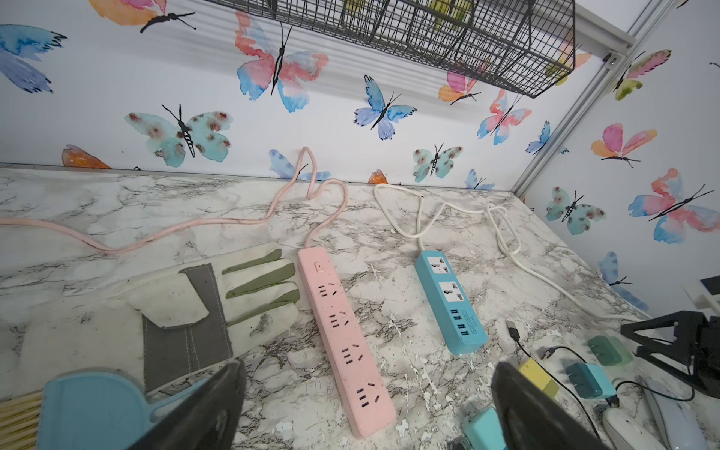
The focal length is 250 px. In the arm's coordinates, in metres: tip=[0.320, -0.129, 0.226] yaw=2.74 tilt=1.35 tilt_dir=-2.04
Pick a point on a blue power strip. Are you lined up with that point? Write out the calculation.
Blue power strip: pixel (447, 303)
Going straight down, the gripper lands: below the picture
Gap right in the picture: about 0.185 m
Gap up in the picture: about 0.181 m
Picture right, in the arm's axes = (cos(yaw), sin(yaw)) = (cos(2.74), sin(2.74)) = (-0.920, 0.391)
Picture up, in the arm's axes = (-sin(yaw), cos(yaw)) = (-0.391, -0.920)
Move = gap right * picture right + gap up * picture up = 0.185 * (-0.920, 0.391) + 0.181 * (-0.391, -0.920) = (-0.241, -0.094) m
New position = tip + move = (0.320, -0.129) + (-0.241, -0.094) = (0.079, -0.223) m
Distance to move = sqrt((-0.241)^2 + (-0.094)^2) = 0.259 m
Lined up (within 0.02 m)? 0.259 >= 0.02, so no
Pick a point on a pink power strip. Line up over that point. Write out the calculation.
Pink power strip: pixel (342, 335)
Going straight down, the gripper lands: below the picture
Gap right in the picture: about 0.029 m
Gap up in the picture: about 0.112 m
Picture right, in the arm's axes = (cos(yaw), sin(yaw)) = (cos(2.74), sin(2.74)) = (-0.920, 0.391)
Picture up, in the arm's axes = (-sin(yaw), cos(yaw)) = (-0.391, -0.920)
Move = gap right * picture right + gap up * picture up = 0.029 * (-0.920, 0.391) + 0.112 * (-0.391, -0.920) = (-0.070, -0.092) m
New position = tip + move = (0.320, -0.129) + (-0.070, -0.092) = (0.250, -0.221) m
Distance to move = sqrt((-0.070)^2 + (-0.092)^2) = 0.116 m
Already lined up (within 0.02 m)? 0.116 >= 0.02, so no
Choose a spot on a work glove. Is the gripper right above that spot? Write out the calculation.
Work glove: pixel (175, 303)
Going straight down, the gripper lands: below the picture
Gap right in the picture: about -0.162 m
Gap up in the picture: about 0.129 m
Picture right, in the arm's axes = (cos(yaw), sin(yaw)) = (cos(2.74), sin(2.74)) = (-0.920, 0.391)
Picture up, in the arm's axes = (-sin(yaw), cos(yaw)) = (-0.391, -0.920)
Move = gap right * picture right + gap up * picture up = -0.162 * (-0.920, 0.391) + 0.129 * (-0.391, -0.920) = (0.099, -0.182) m
New position = tip + move = (0.320, -0.129) + (0.099, -0.182) = (0.419, -0.311) m
Distance to move = sqrt(0.099^2 + (-0.182)^2) = 0.207 m
Lined up (within 0.02 m)? 0.207 >= 0.02, so no
